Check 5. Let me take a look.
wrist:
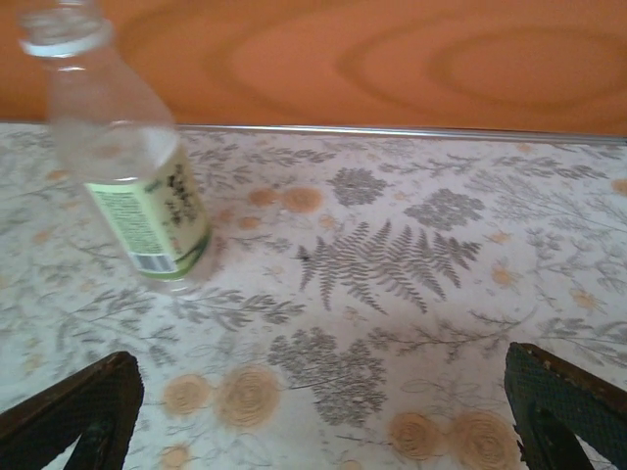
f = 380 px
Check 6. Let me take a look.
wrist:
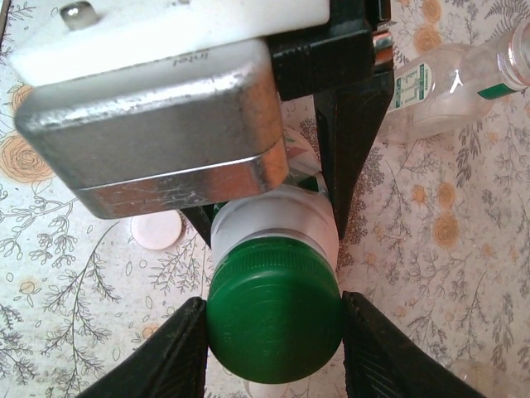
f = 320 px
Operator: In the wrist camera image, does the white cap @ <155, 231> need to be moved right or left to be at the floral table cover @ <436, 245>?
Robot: right
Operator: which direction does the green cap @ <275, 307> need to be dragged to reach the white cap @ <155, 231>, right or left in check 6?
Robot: left
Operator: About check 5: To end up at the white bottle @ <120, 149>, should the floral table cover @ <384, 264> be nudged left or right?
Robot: left
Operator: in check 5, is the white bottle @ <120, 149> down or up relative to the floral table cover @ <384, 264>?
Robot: up
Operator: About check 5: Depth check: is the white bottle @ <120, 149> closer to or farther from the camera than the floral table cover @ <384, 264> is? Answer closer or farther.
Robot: closer
